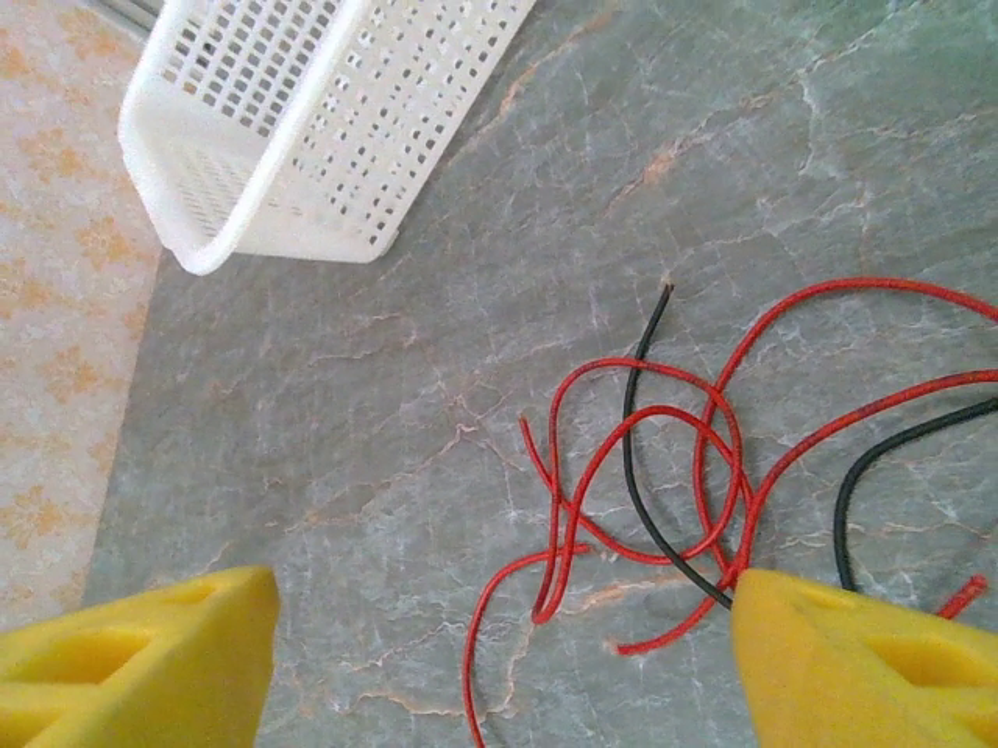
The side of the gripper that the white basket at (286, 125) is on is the left.
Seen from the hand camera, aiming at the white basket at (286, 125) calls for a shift up.
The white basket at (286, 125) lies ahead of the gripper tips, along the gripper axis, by 210 mm.
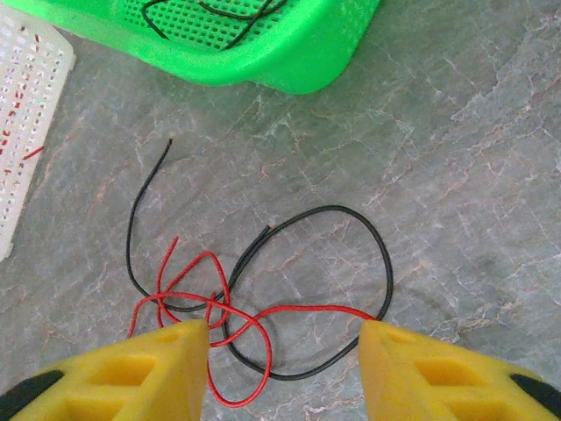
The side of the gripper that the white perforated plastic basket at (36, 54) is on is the left.
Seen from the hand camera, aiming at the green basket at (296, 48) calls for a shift up.
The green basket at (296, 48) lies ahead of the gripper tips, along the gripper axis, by 94 mm.
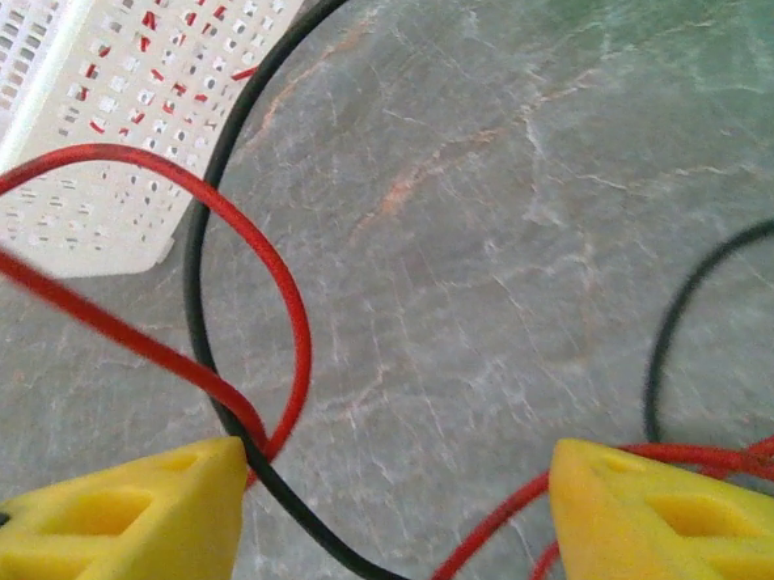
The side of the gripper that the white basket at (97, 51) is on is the left.
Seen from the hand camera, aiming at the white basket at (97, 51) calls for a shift up.
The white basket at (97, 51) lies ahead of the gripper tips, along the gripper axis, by 156 mm.
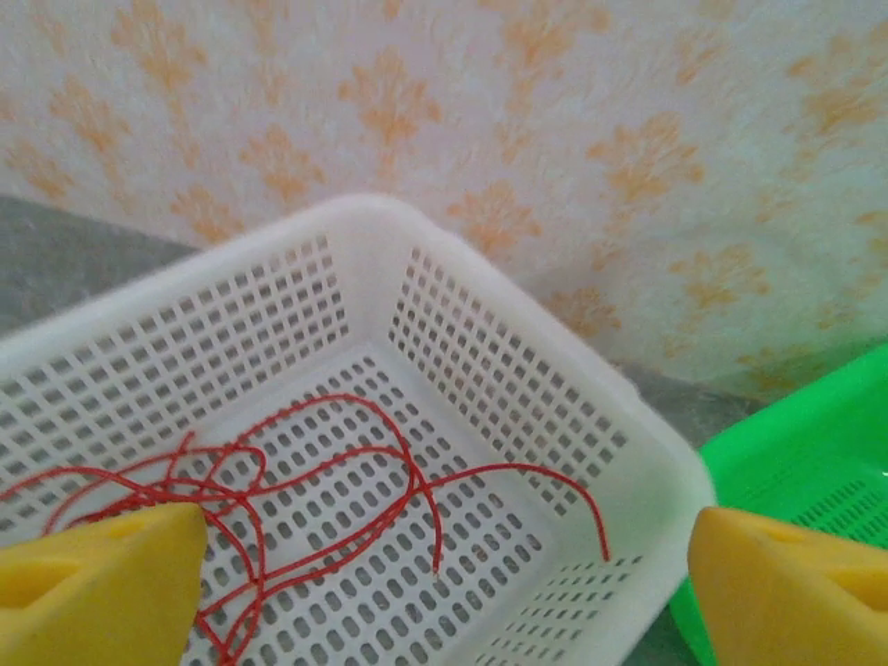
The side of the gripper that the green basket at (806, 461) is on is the right.
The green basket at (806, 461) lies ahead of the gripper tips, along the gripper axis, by 191 mm.
